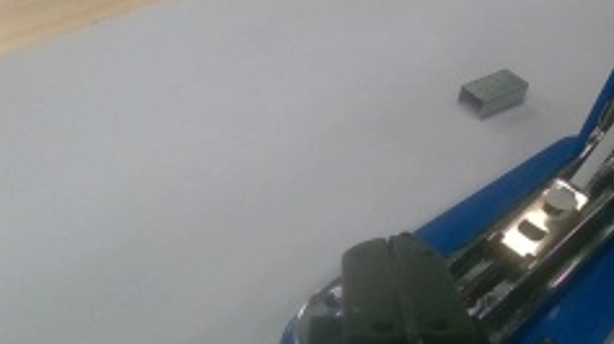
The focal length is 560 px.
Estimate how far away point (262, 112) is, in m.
0.205
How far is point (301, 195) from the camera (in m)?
0.179
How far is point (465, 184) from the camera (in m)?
0.186
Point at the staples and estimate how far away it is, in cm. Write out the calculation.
Pixel: (493, 94)
Endpoints: (464, 105), (525, 81)
Size in pixels = sqrt((525 - 464)^2 + (105 - 81)^2) = 66 px
Actual size: about 2.6 cm
Depth = focal length * actual size / size in pixels = 560 * 2.6 / 66 = 22.1 cm
